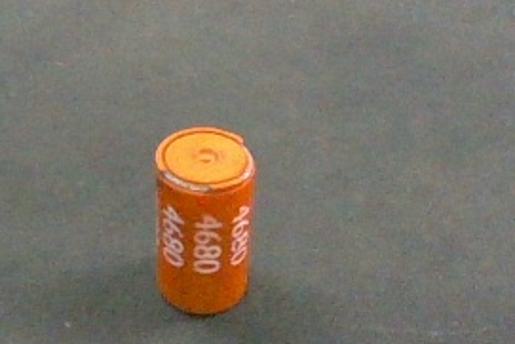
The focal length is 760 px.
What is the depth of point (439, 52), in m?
0.617
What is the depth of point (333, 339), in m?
0.355
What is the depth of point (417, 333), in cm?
35.8
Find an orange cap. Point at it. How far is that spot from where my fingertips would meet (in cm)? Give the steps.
Where the fingertips would meet: at (250, 246), depth ≈ 10.1 cm
Orange cap: at (204, 221), depth ≈ 33.6 cm
Ahead = object depth - fingertip depth = 33.6 - 10.1 = 23.5 cm
Right of the fingertips ≈ 0.0 cm
Down from the fingertips ≈ 4.2 cm
Total distance = sqrt(ahead^2 + right^2 + down^2) = sqrt(23.5^2 + 0.0^2 + 4.2^2) = 23.9 cm
